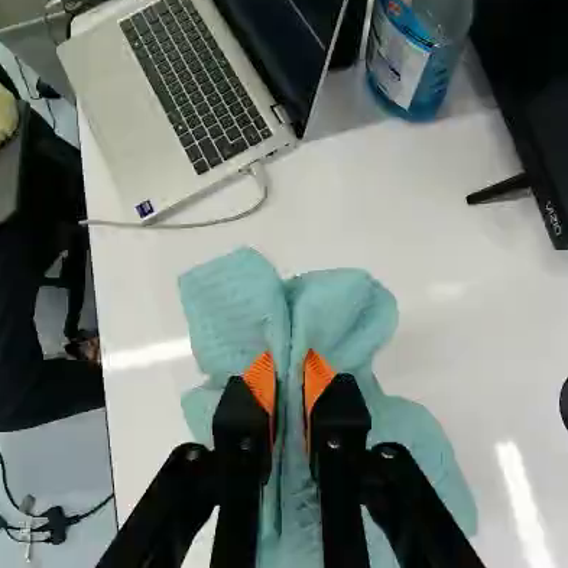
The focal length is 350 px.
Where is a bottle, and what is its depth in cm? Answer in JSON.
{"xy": [422, 12], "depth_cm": 30.2}
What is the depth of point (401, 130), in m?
0.412
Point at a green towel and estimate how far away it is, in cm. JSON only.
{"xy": [317, 304], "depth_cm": 17.1}
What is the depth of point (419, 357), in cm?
35.7
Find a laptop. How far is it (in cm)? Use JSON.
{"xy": [197, 84], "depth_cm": 44.0}
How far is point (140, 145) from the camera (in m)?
0.432
